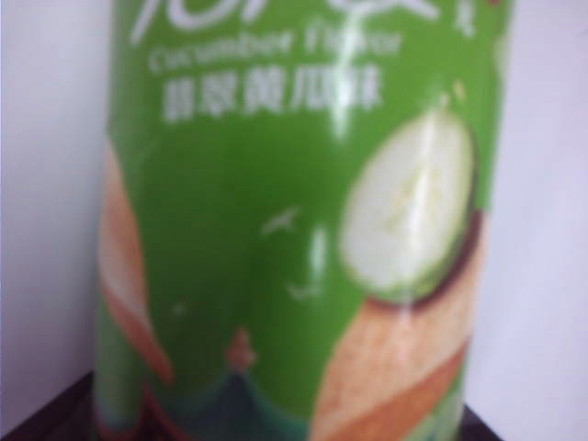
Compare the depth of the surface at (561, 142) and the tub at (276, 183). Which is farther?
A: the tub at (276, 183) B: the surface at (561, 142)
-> B
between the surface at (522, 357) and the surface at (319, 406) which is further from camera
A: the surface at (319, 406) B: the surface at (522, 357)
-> B
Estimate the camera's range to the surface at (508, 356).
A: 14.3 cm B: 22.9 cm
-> A
